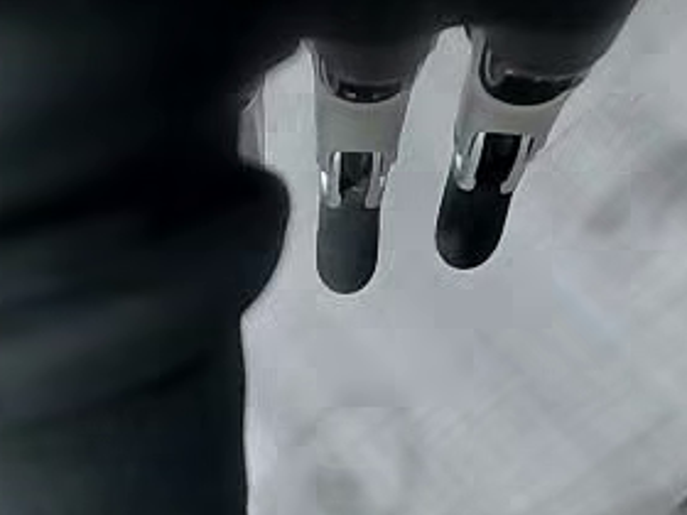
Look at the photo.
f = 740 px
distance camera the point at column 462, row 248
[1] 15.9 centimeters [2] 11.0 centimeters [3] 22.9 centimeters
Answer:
[1]
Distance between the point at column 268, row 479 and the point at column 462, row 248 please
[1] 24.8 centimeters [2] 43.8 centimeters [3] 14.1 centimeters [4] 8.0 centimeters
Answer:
[2]
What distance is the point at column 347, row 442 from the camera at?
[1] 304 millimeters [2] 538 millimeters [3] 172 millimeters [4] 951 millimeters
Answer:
[2]
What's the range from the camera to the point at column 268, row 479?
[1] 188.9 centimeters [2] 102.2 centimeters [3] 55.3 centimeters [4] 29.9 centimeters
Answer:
[3]
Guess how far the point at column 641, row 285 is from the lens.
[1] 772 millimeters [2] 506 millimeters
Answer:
[2]
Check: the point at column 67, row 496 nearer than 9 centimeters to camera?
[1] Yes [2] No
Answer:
[1]
